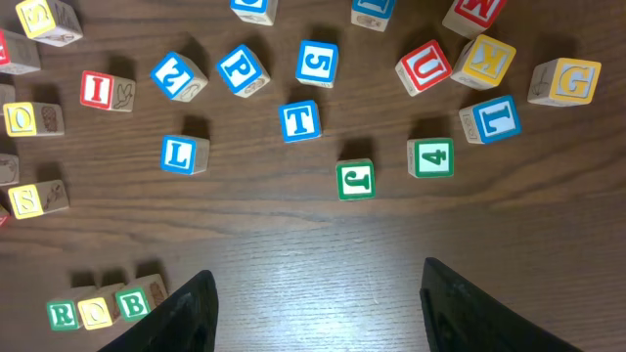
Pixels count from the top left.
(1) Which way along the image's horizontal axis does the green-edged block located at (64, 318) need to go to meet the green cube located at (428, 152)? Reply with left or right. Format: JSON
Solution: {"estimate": "right"}
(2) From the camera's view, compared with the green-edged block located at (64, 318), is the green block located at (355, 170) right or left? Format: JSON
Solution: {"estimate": "right"}
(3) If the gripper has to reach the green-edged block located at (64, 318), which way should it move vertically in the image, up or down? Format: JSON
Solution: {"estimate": "down"}
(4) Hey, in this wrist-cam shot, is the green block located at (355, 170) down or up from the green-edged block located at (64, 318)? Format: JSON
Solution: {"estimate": "up"}
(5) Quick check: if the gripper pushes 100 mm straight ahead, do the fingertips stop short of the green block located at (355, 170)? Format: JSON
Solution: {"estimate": true}
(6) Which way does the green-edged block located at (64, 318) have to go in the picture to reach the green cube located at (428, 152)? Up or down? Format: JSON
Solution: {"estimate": "up"}
